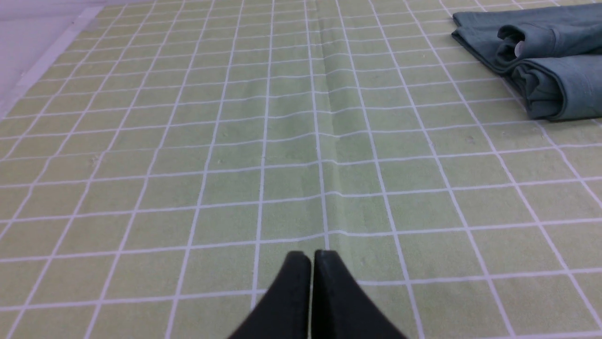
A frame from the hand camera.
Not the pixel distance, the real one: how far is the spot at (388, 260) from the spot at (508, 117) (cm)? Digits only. 20.0
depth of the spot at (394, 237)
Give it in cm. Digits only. 28.5
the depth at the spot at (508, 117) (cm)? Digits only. 38.1
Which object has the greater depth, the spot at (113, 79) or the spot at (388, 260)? spot at (113, 79)
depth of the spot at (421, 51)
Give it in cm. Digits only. 49.5
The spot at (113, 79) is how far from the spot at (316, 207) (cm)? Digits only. 32.6
